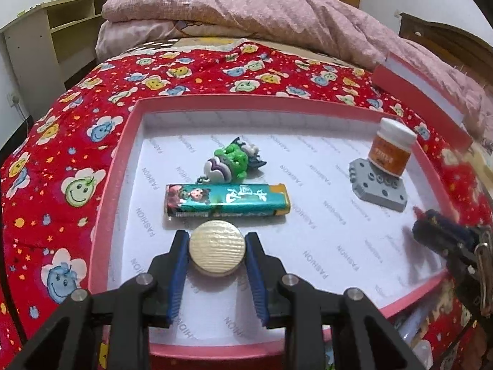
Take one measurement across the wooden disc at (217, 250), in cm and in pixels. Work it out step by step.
True span ≈ 3.1 cm
Edge pixels: (217, 219), (217, 277)
Apparent span = 277 - 219 = 58 px
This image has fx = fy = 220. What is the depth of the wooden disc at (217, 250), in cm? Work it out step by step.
Depth = focal length · true span / apparent span = 220 · 3.1 / 58 = 11.8 cm
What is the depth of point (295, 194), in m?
0.152
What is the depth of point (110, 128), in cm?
19.3
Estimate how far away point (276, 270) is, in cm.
8.7
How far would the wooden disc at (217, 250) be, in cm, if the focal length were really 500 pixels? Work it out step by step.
Depth = focal length · true span / apparent span = 500 · 3.1 / 58 = 26.7 cm
